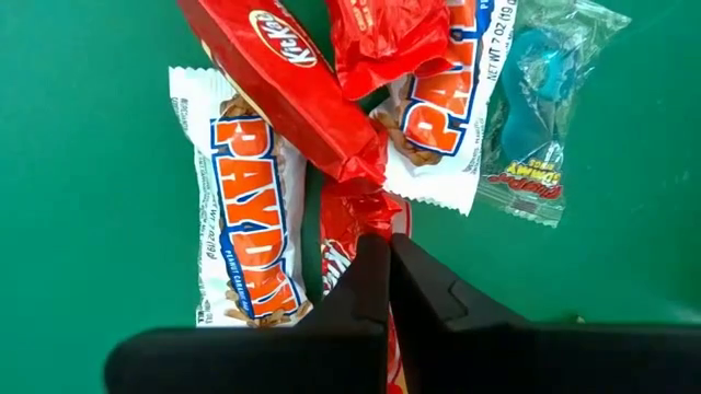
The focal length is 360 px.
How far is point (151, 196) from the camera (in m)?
0.124
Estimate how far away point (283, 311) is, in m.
0.119
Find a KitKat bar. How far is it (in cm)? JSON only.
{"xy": [259, 45], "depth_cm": 9.0}
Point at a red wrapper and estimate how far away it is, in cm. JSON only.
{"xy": [388, 32], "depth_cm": 8.9}
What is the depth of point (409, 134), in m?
0.101
